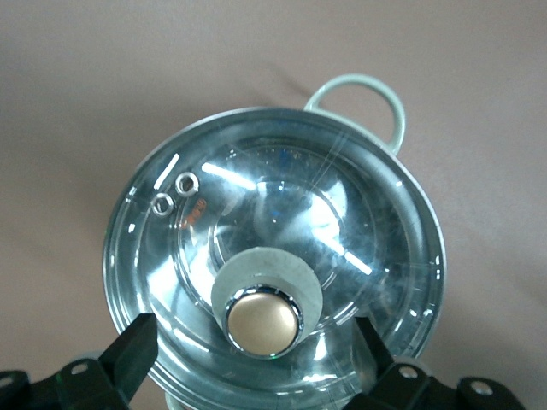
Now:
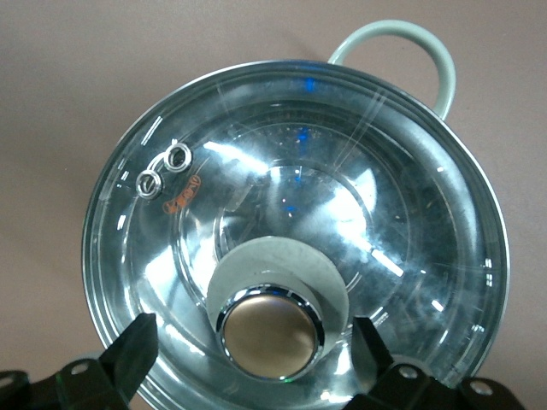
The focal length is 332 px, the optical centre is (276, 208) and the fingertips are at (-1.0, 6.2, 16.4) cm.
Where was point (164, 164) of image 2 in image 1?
[176, 189]
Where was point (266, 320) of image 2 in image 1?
[260, 313]
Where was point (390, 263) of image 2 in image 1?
[360, 263]
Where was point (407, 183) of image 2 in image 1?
[372, 197]
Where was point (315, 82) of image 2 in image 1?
[296, 123]
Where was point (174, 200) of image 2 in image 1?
[183, 218]
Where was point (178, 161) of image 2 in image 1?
[187, 187]
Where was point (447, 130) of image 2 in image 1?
[397, 164]
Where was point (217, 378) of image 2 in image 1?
[216, 366]
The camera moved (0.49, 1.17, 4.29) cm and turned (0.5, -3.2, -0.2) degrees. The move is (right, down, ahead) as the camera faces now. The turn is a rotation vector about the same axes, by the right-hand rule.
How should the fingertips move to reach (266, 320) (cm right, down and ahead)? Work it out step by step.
Match in image 1: (260, 313)
Lens distortion: small
Without the rotation = (260, 313) rotated by (-0.5, 3.2, 0.2) degrees = (278, 316)
Parallax in x = 278 - 266 = 12 px
Pixels from centre = 278 - 276 = 2 px
Depth = (focal length * move right - pixels from centre * move ahead) / parallax = (332 * 0.49 - 2 * 4.29) / 12 = (162.68 - 8.58) / 12 = 154.1 / 12 = 12.8 cm
Right of the camera = (x - centre x) * depth / focal length = (266 - 276) * 12.8 / 332 = -0.4 cm
Down from the camera = (y - centre y) * depth / focal length = (320 - 208) * 12.8 / 332 = 4.3 cm
Offset = (right, down, depth) - fingertips = (-0.4, 4.3, 12.8) - (-1.0, 6.2, 16.4) = (0.6, -1.9, -3.6) cm
Would the fingertips close on that exact spot? no
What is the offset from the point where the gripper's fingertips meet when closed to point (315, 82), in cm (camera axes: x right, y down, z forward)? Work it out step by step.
Match in image 1: (296, 123)
Lens distortion: small
Without the rotation = (296, 123) rotated by (-0.5, 3.2, 0.2) degrees = (315, 126)
Parallax in y = 126 - 82 = 44 px
Pixels from centre = 126 - 208 = -82 px
Depth = (focal length * move down - pixels from centre * move ahead) / parallax = (332 * 1.17 - (-82) * 4.29) / 44 = (388.44 - (-351.78)) / 44 = 740.22 / 44 = 16.8 cm
Right of the camera = (x - centre x) * depth / focal length = (315 - 276) * 16.8 / 332 = 2.0 cm
Down from the camera = (y - centre y) * depth / focal length = (82 - 208) * 16.8 / 332 = -6.4 cm
Offset = (right, down, depth) - fingertips = (2.0, -6.4, 16.8) - (-1.0, 6.2, 16.4) = (3.0, -12.6, 0.4) cm
Would the fingertips close on that exact spot? no
